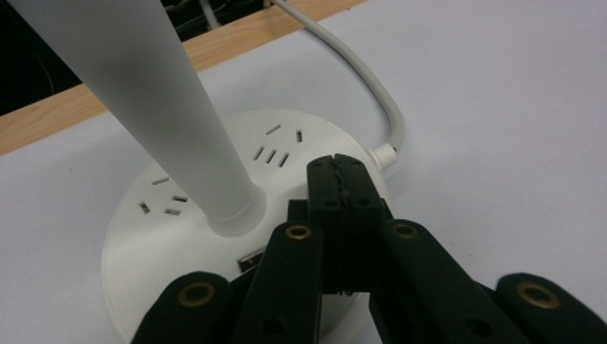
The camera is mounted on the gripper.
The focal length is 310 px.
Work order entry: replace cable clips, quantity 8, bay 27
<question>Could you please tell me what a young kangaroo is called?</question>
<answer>A young kangaroo is called a joey.</answer>
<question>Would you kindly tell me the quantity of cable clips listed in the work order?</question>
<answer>The work order lists a quantity of 8 cable clips.</answer>
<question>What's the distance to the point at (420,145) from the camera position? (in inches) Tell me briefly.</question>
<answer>Looks like 6.5 inches.</answer>
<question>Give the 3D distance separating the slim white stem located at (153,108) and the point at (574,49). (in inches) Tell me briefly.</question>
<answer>I'd say 9.2 inches.</answer>
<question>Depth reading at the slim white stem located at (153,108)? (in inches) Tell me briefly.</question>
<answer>It's about 2.8 inches away.</answer>
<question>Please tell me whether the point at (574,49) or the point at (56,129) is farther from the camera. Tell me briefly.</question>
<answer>The point at (56,129) sits farther back.</answer>
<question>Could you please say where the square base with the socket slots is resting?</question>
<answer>The base is round, and it's on a pale surface.</answer>
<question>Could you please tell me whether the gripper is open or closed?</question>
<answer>The gripper is closed.</answer>
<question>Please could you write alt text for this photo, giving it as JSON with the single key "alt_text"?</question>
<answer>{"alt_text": "A dark gripper in front of a round white base with socket slots, an upright white pole and a cable, on a pale surface."}</answer>
